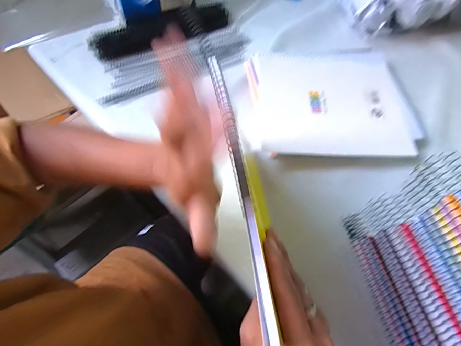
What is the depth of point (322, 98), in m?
0.46
